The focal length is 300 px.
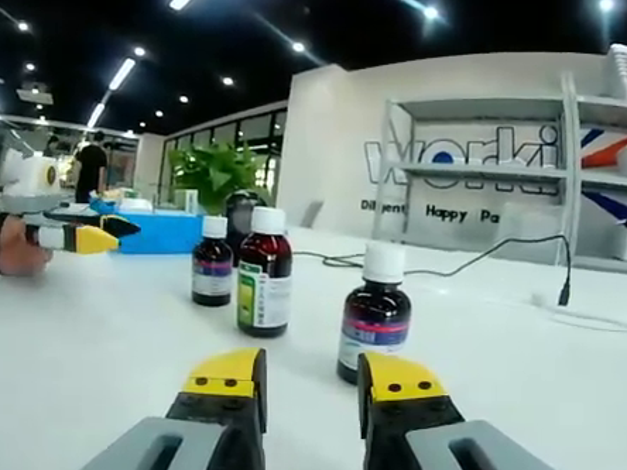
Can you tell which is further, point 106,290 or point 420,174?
point 420,174

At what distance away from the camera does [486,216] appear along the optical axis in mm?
2271

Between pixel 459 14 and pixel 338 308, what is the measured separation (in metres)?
2.777

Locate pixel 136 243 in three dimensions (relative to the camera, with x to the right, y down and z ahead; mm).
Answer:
(-333, 22, 493)

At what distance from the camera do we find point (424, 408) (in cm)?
7.1

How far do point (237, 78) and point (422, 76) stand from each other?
8.736 feet

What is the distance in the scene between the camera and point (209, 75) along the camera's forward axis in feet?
12.415

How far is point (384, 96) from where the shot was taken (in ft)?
9.404

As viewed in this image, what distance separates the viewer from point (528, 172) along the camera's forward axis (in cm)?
164.9

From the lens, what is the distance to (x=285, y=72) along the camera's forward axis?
3.568 meters

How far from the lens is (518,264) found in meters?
0.699

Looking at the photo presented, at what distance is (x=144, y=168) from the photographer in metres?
5.885

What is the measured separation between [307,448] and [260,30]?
348.3 centimetres

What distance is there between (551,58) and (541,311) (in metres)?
2.700

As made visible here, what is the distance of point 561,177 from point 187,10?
3637 millimetres

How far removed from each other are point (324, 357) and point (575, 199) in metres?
2.038

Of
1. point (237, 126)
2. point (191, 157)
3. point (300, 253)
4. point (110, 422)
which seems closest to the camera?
point (110, 422)

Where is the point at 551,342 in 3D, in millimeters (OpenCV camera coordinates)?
(257, 125, 235)

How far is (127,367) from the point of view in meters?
0.176

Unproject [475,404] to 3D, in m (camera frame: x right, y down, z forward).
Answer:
(0.111, 0.123, 0.164)

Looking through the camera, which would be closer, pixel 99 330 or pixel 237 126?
pixel 99 330

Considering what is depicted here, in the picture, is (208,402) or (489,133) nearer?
(208,402)

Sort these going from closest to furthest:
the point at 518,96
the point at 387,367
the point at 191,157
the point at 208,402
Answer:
1. the point at 208,402
2. the point at 387,367
3. the point at 191,157
4. the point at 518,96
